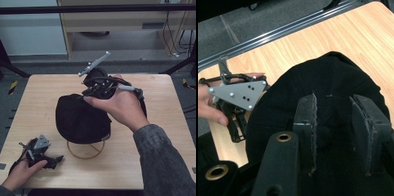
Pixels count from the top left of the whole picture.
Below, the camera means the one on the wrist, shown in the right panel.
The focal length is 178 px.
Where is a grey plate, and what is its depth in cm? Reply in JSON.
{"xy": [237, 96], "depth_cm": 28.3}
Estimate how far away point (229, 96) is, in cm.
27.5
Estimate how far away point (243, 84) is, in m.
0.290
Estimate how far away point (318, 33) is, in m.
0.524
